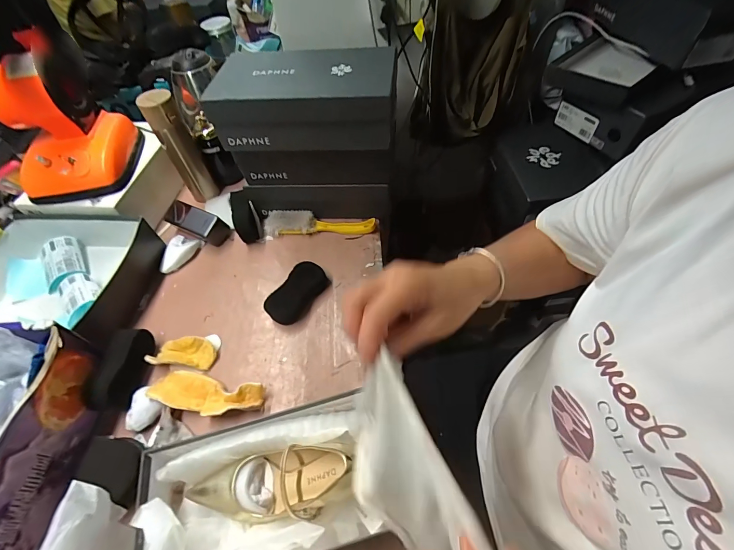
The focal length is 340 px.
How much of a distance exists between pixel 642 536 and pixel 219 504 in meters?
0.437

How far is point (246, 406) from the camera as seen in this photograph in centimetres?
51.0

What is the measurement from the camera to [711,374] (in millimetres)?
182

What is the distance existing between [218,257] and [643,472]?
2.340 ft

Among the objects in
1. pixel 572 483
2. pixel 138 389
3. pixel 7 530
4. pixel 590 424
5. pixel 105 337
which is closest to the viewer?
pixel 590 424

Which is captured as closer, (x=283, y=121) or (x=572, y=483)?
(x=572, y=483)

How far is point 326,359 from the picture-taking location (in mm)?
570

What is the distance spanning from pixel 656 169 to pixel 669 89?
0.612 m

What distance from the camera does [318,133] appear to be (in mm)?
547

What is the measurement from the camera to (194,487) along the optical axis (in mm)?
446

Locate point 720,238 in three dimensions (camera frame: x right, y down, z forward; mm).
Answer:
(196, -20, 190)

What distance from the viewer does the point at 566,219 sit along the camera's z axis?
1.085 feet

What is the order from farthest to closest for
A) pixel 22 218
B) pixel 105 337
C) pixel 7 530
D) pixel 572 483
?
pixel 22 218 > pixel 105 337 > pixel 7 530 > pixel 572 483

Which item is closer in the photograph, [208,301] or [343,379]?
[343,379]

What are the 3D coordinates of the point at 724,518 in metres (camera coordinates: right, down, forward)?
(0.180, 0.123, 0.173)

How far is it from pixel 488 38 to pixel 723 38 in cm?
42.9

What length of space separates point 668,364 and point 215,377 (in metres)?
0.567

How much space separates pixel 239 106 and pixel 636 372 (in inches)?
22.49

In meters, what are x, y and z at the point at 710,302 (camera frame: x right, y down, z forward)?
(0.189, 0.015, 0.189)

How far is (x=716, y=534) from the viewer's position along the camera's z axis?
17.7cm

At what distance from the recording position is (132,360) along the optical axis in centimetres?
55.8

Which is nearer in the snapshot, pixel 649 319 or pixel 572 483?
pixel 649 319

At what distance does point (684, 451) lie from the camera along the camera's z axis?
189mm
